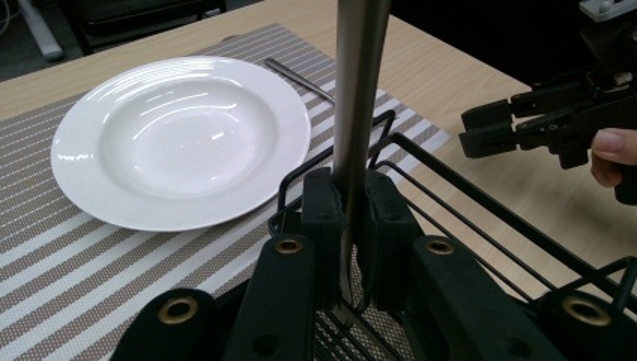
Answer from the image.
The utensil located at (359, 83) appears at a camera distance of 71 mm.
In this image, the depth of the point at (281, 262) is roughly 67 mm.
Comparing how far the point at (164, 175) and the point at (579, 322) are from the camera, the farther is the point at (164, 175).
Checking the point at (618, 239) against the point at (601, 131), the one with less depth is the point at (601, 131).
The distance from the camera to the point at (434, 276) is 63 mm.
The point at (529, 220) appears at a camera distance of 294 mm.
